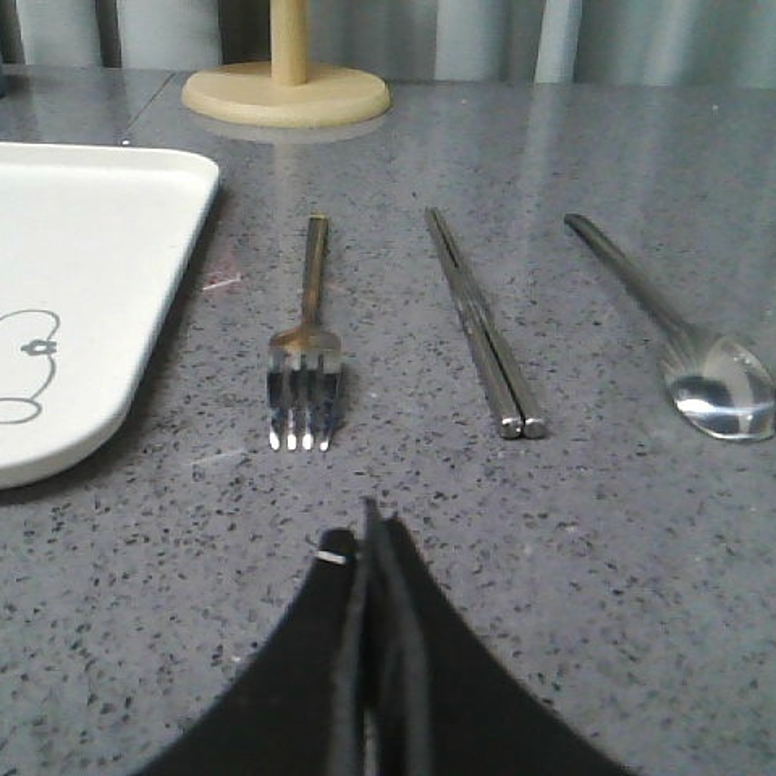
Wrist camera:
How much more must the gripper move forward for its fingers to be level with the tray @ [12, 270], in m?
0.220 m
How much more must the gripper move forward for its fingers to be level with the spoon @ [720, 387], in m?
0.153 m
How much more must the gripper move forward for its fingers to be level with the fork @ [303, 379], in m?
0.141 m
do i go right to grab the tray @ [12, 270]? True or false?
false
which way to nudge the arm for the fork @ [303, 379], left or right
left
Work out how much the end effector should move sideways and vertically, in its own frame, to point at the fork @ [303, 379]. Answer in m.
0.021 m left / 0.022 m down
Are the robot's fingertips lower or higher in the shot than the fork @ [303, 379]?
lower
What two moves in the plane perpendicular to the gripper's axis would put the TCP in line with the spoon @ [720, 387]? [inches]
4.7 in right / 1.1 in down
